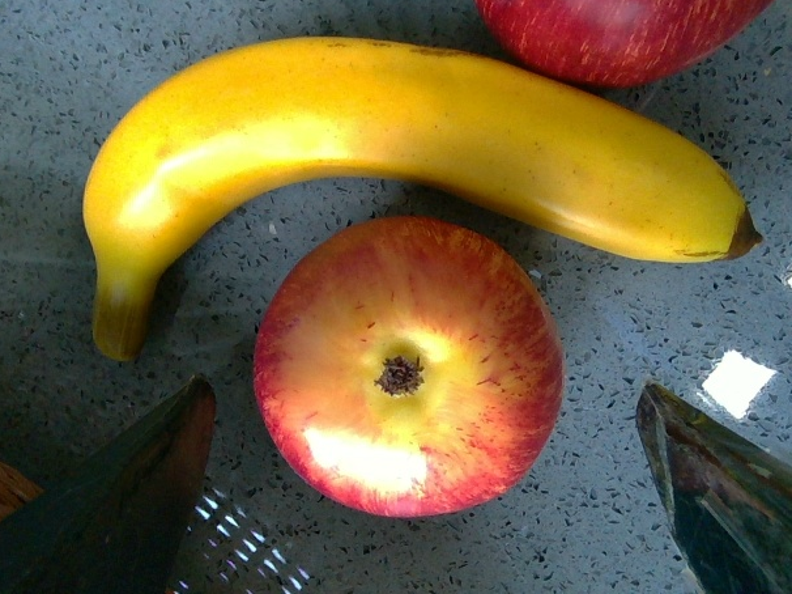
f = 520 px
If a person has spotted the table banana, is looking rightward in the picture the right advice for finding the apple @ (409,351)?
yes

Which direction, right or left in the image, do you nudge the table banana to move it nearer the apple?
right

